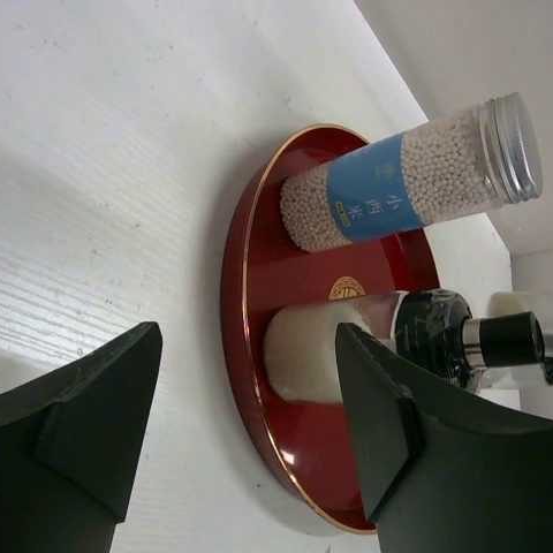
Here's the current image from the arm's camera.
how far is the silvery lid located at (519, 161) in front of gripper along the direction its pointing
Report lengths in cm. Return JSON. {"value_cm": 10.1}
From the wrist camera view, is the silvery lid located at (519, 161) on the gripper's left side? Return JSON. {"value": false}
